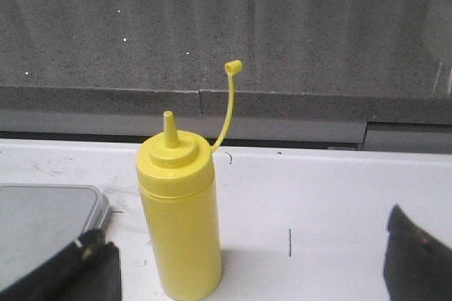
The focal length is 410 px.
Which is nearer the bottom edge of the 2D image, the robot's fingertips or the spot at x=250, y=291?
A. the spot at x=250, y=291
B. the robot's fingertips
A. the spot at x=250, y=291
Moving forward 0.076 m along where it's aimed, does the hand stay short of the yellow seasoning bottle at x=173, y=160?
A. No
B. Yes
B. Yes
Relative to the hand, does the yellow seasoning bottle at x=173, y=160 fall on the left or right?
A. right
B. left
B. left
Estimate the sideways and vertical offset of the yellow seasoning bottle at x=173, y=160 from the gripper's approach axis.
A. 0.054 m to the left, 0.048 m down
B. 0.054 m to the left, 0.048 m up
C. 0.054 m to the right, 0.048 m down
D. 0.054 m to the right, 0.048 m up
A. 0.054 m to the left, 0.048 m down
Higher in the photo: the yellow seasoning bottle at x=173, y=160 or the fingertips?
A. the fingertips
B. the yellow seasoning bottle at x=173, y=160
B. the yellow seasoning bottle at x=173, y=160
